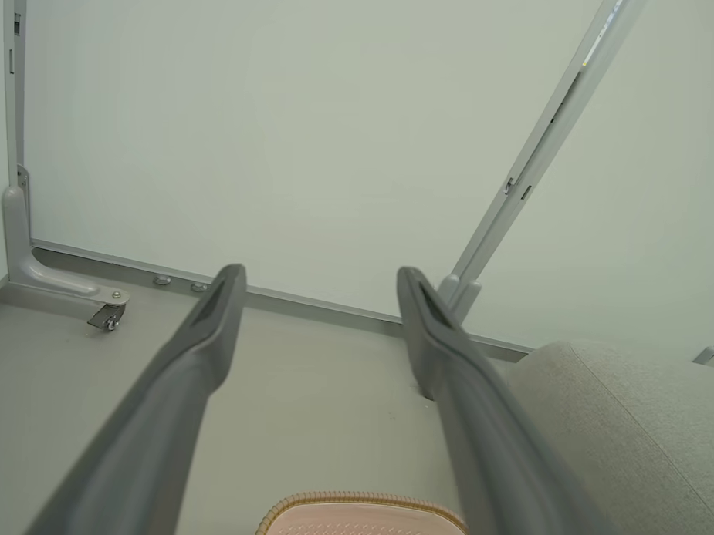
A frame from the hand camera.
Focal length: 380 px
The nearer to the camera, of the spot at x=8, y=495 and the spot at x=348, y=225, is the spot at x=8, y=495.
The z-distance from the camera to the spot at x=10, y=439 is 18.9 in.
In this image, the depth of the spot at x=212, y=248 is roughly 31.7 in.
When the spot at x=473, y=164 and the spot at x=109, y=159 are compared by camera distance, the farther is the spot at x=473, y=164.
Along the camera's viewing axis, the spot at x=663, y=129 is 34.4 in out.
The distance separating the spot at x=212, y=248 and the spot at x=109, y=159 is roughly 10.6 in.
